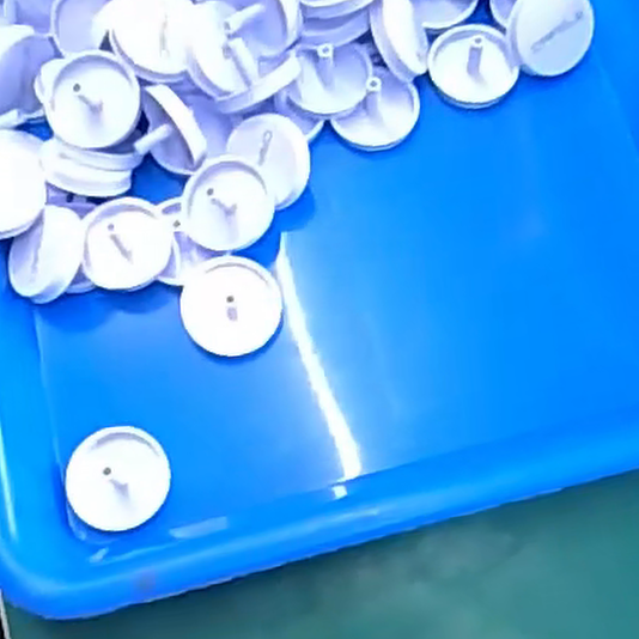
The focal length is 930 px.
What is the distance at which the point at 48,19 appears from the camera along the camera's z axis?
32.5cm

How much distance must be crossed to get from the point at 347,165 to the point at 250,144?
0.120ft

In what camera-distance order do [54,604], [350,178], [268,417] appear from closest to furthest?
[54,604] → [268,417] → [350,178]

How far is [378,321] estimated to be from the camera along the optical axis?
345 mm

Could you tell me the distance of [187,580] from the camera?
0.256 m

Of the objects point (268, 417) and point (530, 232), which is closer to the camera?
point (268, 417)

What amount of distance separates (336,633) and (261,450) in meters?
0.059

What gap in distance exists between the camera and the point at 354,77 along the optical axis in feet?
1.072

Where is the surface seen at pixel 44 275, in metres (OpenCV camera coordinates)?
(-0.086, -0.014, 0.292)

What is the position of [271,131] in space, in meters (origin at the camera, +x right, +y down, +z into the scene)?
(-0.016, -0.062, 0.305)

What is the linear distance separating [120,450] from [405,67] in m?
0.160

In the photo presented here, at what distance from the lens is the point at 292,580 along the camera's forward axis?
0.928 feet

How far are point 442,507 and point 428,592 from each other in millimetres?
34

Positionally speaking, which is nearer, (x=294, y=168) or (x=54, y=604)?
(x=54, y=604)

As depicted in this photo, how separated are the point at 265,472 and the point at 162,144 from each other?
0.375 feet

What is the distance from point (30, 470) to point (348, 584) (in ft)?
0.338

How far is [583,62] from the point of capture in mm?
328

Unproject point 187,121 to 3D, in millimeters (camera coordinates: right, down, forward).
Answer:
(-43, -65, 306)

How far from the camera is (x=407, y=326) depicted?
344 mm

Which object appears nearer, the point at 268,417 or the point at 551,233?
the point at 268,417

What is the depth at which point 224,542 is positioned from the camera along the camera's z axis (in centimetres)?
26.1

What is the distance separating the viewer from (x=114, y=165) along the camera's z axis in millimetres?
306

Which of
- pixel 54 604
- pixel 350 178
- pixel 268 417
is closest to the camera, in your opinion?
pixel 54 604
